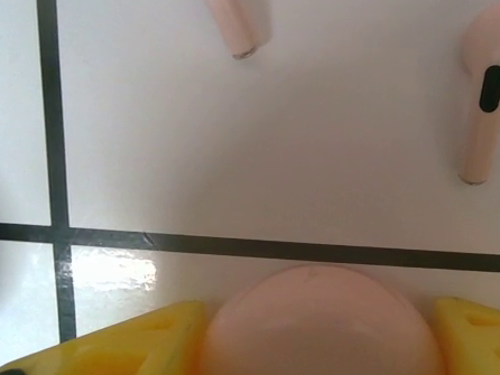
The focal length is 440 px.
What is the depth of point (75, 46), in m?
0.086
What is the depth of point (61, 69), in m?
0.087
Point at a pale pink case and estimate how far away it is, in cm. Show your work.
Position in the image: (322, 336)
Opposite edges: (205, 344), (435, 344)
Size in the image = 435 - 205 = 230 px
Real size ≈ 4.3 cm
Depth = focal length * real size / size in the image = 440 * 4.3 / 230 = 8.2 cm
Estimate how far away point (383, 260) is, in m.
0.092
